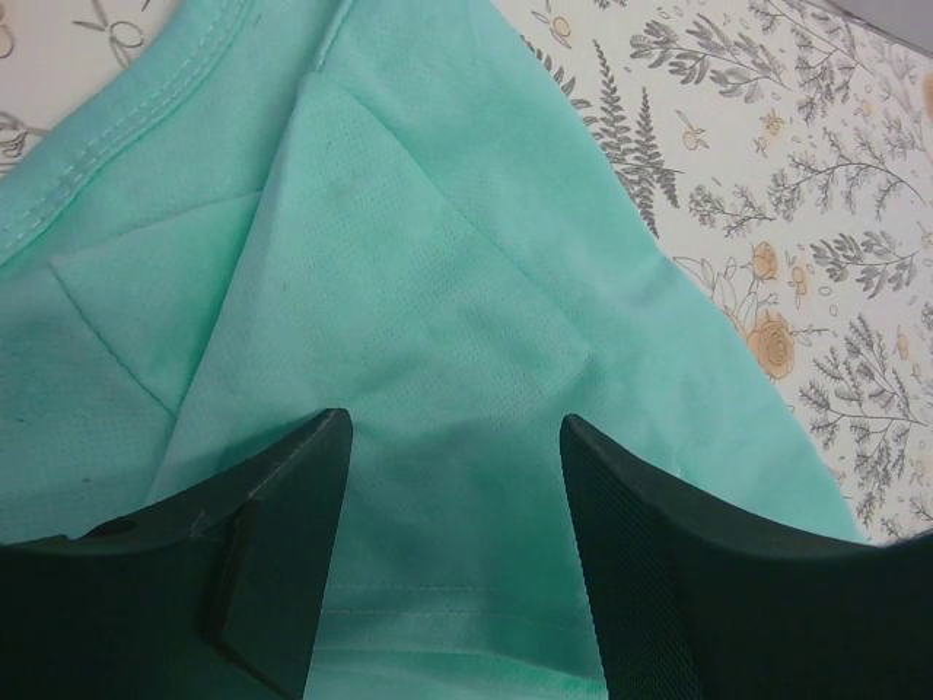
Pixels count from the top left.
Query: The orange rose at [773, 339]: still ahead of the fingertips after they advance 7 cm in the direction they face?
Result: Yes.
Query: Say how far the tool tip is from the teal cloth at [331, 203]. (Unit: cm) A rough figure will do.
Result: The gap is 7 cm.
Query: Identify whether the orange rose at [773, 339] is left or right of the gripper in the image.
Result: Should be right.
